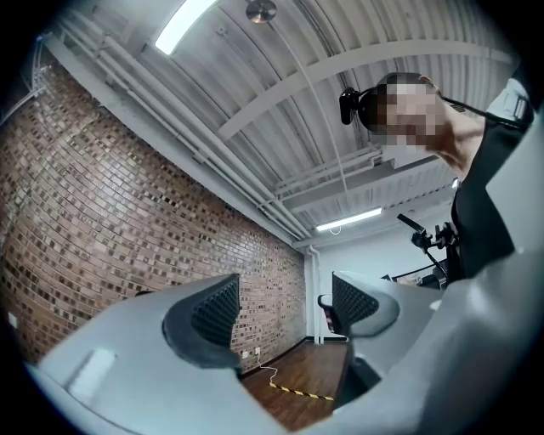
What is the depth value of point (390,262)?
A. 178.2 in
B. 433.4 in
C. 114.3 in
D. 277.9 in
C.

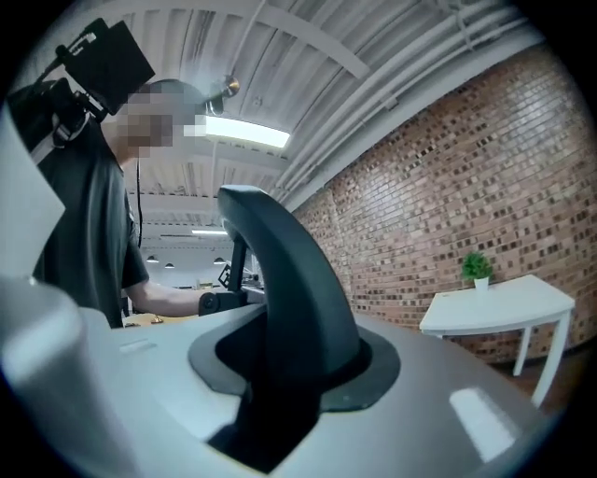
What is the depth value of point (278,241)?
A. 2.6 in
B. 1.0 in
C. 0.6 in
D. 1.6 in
A.

